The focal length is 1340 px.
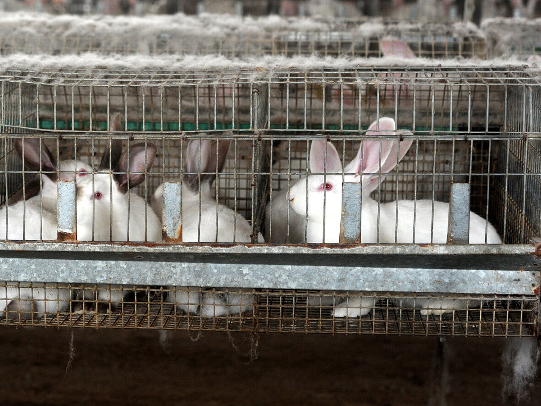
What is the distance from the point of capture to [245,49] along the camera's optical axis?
714 centimetres

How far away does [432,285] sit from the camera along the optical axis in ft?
12.3

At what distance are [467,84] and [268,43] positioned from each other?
138 inches

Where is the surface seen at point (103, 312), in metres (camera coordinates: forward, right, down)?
(4.36, -0.55, 0.36)

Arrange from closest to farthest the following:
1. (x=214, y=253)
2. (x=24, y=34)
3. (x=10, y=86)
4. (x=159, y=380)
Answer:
(x=214, y=253), (x=10, y=86), (x=159, y=380), (x=24, y=34)

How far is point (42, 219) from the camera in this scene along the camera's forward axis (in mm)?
3967

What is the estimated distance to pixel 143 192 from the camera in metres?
6.03

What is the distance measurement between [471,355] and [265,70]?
232 cm

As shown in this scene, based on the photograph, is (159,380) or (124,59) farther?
(159,380)

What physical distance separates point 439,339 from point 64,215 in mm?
2637

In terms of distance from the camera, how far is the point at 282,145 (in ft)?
20.9

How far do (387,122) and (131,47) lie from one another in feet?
10.9

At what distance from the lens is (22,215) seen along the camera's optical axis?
4391 millimetres

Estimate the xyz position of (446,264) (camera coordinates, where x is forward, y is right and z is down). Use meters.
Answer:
(3.77, 0.50, 0.17)

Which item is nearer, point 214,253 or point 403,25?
point 214,253

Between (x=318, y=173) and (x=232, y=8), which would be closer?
(x=318, y=173)

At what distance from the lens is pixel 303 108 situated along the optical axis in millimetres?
6262

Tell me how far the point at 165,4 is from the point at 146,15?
1348 mm

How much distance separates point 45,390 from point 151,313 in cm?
198

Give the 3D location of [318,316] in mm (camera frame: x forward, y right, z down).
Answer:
(4539, 161, 387)

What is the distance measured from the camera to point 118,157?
4625 mm

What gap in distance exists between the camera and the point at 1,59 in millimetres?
4484

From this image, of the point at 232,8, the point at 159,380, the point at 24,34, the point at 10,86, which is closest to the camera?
the point at 10,86
